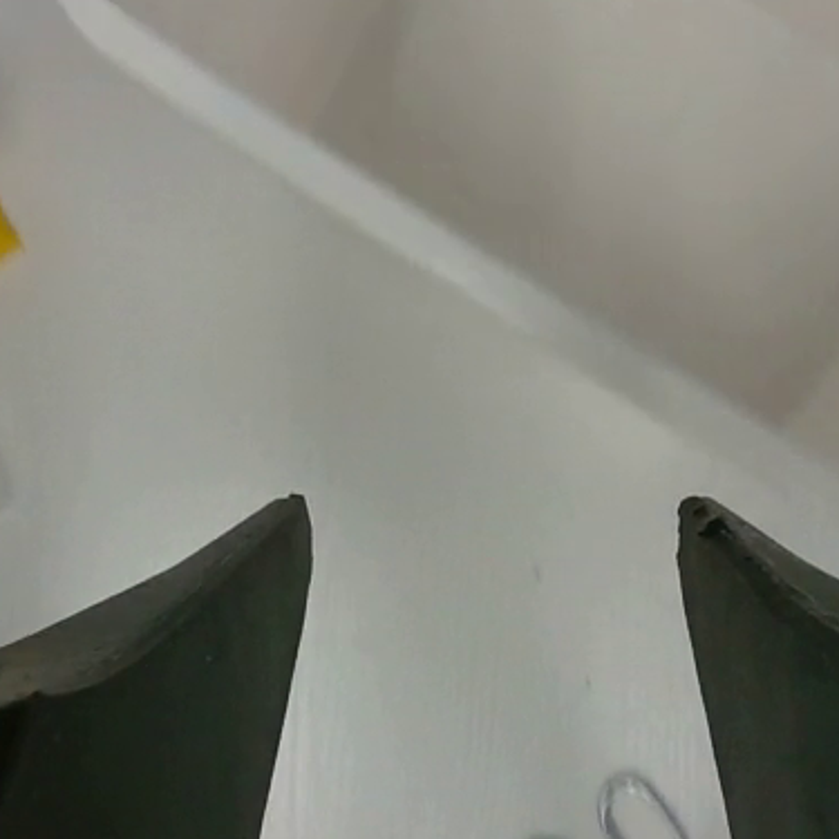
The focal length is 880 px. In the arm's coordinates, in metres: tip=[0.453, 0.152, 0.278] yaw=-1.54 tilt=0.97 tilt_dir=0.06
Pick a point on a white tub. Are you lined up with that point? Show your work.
White tub: at (833, 157)
Where the gripper would land if it went straight down: (520, 499)
Gap right in the picture ≈ 0.152 m
Gap up in the picture ≈ 0.163 m
Picture right, in the arm's axes = (cos(yaw), sin(yaw)) = (cos(-1.54), sin(-1.54)) = (0.031, -1.000)
Picture up, in the arm's axes = (-sin(yaw), cos(yaw)) = (1.000, 0.031)
Move = gap right × picture right + gap up × picture up = 0.152 × (0.031, -1.000) + 0.163 × (1.000, 0.031) = (0.168, -0.147) m
Goal = tip + move = (0.453, 0.152) + (0.168, -0.147) = (0.621, 0.005) m
Length of the move = √(0.168² + (-0.147)²) = 0.223 m
Lined up (within 0.02 m)? 0.223 ≥ 0.02, so no
